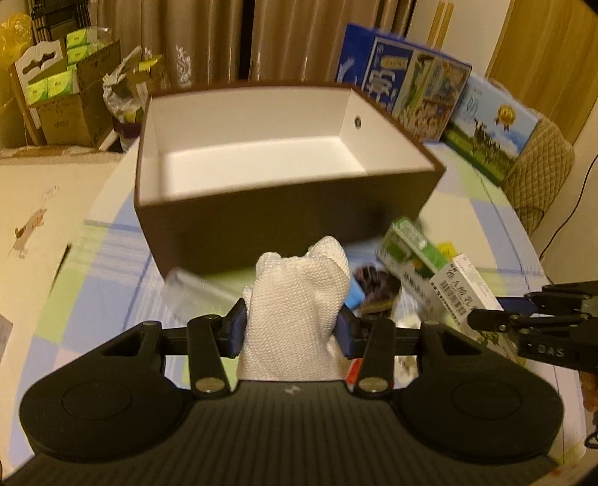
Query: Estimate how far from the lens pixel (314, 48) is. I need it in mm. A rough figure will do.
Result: 1217
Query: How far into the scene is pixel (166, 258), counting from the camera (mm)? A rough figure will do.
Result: 251
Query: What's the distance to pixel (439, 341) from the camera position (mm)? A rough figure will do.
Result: 78
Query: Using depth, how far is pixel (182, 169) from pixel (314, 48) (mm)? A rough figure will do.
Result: 1241
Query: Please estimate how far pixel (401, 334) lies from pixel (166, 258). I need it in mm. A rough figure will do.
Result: 226
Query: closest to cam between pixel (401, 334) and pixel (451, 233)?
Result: pixel (401, 334)
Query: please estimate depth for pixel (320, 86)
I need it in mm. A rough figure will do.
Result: 417
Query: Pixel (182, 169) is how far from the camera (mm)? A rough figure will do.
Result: 399
